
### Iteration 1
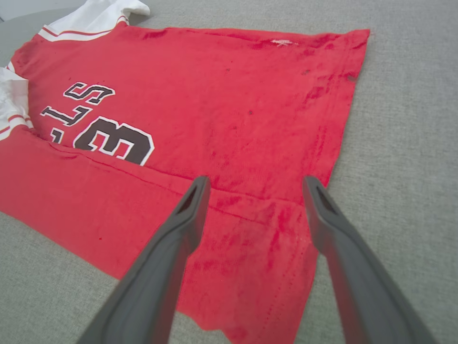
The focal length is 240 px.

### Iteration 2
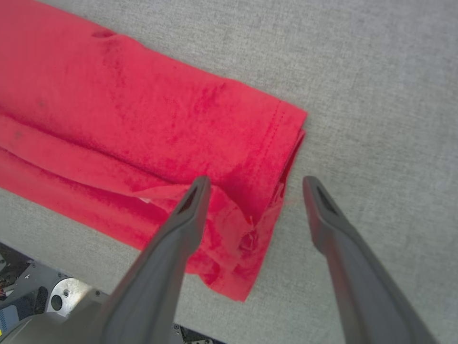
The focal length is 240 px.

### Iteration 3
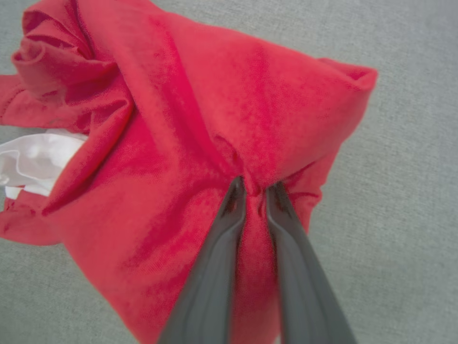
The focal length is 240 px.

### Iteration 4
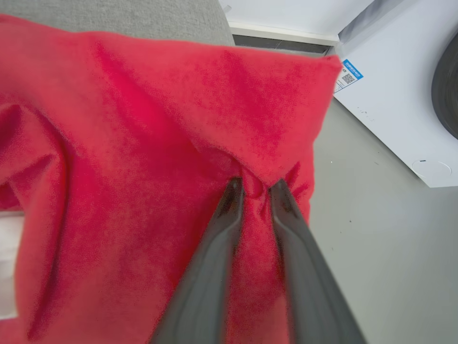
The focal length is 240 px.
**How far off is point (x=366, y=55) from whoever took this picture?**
47.9cm

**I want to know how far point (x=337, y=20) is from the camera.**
57.3cm

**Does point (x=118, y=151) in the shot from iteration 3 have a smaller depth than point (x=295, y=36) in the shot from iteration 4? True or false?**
true

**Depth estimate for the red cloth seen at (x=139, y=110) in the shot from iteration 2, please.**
15.1cm

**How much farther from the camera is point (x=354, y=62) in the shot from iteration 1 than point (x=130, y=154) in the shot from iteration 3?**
5.7cm

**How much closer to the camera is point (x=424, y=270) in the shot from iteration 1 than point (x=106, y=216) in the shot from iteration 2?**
4.3cm

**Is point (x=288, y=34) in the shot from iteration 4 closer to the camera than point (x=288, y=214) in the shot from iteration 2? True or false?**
false

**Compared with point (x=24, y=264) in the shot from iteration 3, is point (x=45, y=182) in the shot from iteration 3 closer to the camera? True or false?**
true

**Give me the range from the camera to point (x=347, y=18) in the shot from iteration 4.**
55.8cm

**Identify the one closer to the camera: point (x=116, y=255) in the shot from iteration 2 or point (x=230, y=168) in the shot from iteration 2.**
point (x=230, y=168) in the shot from iteration 2

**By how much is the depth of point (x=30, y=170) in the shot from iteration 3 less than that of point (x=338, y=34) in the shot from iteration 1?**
6.7cm

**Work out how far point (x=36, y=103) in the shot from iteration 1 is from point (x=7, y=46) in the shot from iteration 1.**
25.0cm

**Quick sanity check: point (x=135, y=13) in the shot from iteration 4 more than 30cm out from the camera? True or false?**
false

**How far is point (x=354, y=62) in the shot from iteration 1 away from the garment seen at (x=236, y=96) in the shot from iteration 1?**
10.6cm

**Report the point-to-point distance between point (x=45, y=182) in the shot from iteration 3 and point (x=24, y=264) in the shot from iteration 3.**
7.0cm

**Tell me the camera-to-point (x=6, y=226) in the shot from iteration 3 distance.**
15.5cm

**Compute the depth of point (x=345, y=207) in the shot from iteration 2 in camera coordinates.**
13.6cm

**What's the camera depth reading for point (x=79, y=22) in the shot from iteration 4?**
15.8cm

